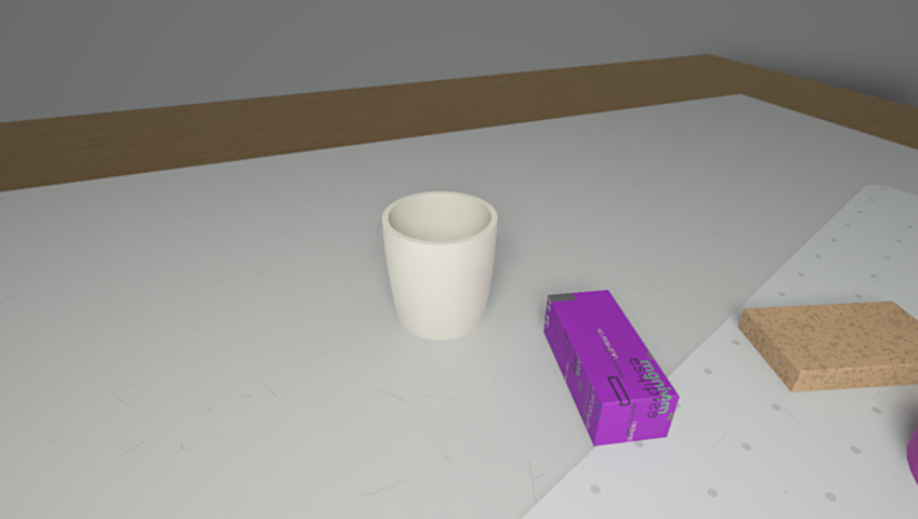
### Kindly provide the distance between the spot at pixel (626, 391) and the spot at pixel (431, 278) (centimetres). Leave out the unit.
12.4

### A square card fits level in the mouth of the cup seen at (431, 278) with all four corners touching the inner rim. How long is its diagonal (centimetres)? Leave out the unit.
6.4

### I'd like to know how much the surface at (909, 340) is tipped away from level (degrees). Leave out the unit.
0

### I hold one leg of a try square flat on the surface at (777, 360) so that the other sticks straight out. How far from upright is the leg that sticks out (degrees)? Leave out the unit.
90

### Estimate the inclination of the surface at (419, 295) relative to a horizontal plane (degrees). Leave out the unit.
85

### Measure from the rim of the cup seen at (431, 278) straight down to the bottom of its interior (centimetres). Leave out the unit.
7.2

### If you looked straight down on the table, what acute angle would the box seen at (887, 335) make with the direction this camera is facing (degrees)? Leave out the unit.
85

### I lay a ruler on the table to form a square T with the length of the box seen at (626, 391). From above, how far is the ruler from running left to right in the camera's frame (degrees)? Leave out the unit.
9

